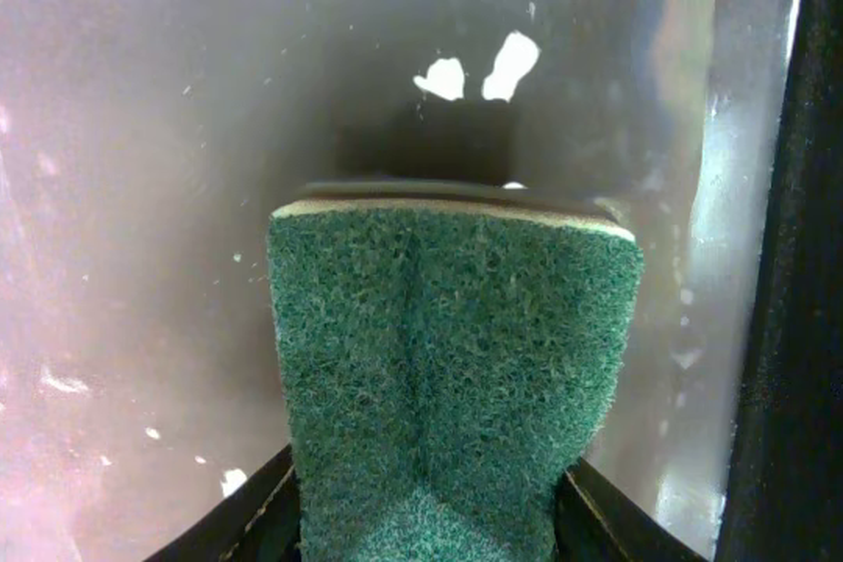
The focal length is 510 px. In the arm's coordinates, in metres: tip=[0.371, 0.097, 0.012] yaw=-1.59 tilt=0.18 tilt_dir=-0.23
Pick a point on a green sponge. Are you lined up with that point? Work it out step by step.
Green sponge: at (453, 303)
Going straight down, the gripper lands at: (425, 464)
Gap right in the image ≈ 0.003 m
Gap up in the image ≈ 0.035 m
Image right, in the arm's axes = (cos(yaw), sin(yaw)) = (cos(-1.59), sin(-1.59)) = (-0.019, -1.000)
Image up, in the arm's axes = (-sin(yaw), cos(yaw)) = (1.000, -0.019)
Move = gap right × image right + gap up × image up = 0.003 × (-0.019, -1.000) + 0.035 × (1.000, -0.019) = (0.035, -0.004) m
Target = tip + move = (0.371, 0.097) + (0.035, -0.004) = (0.406, 0.093) m
Length of the move = √(0.035² + (-0.004)²) = 0.035 m
Lined up (within 0.02 m)? 0.035 ≥ 0.02, so no
